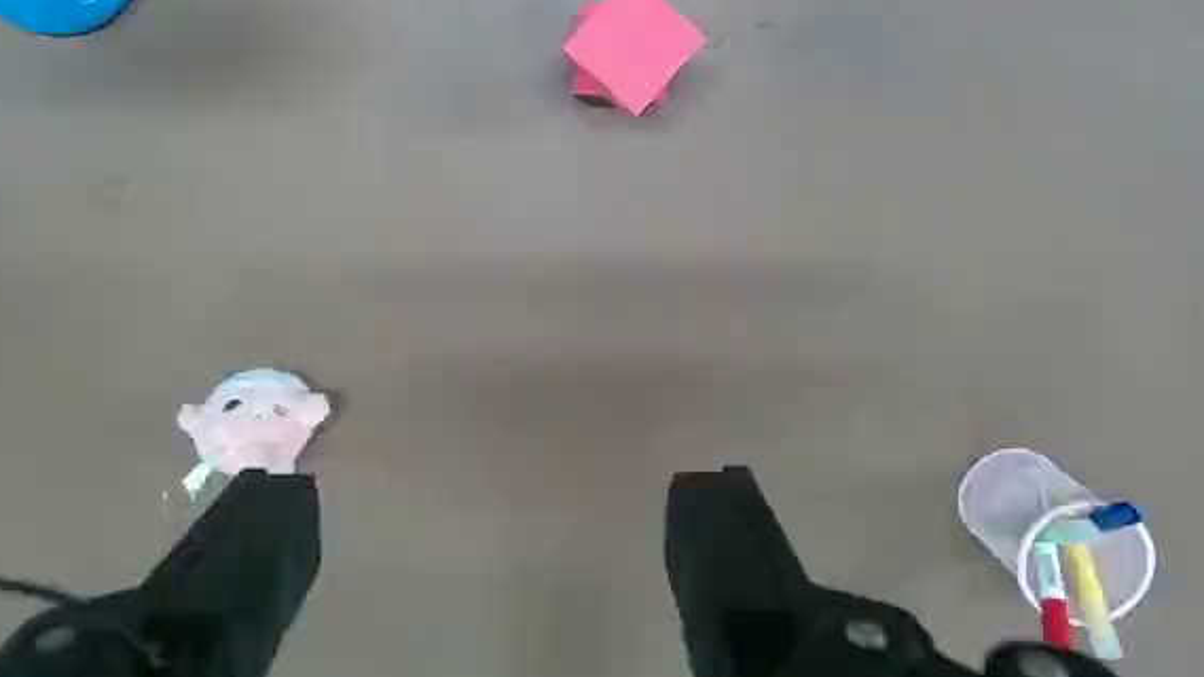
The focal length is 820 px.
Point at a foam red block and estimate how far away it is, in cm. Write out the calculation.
Pixel: (631, 43)
Opposite edges: (582, 11), (665, 87)
Size in the image = √((665 - 582)² + (87 - 11)²) = 113 px
Real size ≈ 6.5 cm
Distance from the camera = focal length · real size / size in the image = 820 · 6.5 / 113 = 47.2 cm
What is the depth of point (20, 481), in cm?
65.6
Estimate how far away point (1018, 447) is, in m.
0.637
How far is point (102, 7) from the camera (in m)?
0.591
